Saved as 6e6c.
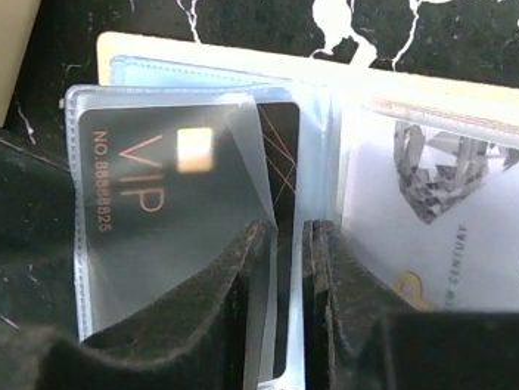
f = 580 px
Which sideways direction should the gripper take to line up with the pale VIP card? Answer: right
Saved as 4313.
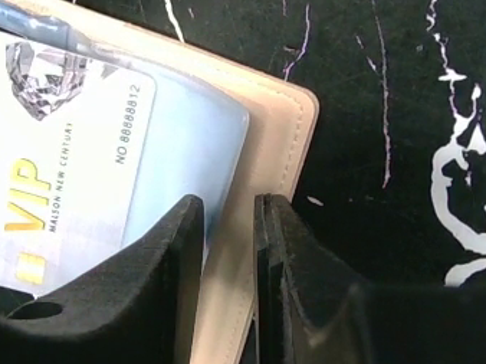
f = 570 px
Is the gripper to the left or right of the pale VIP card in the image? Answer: right
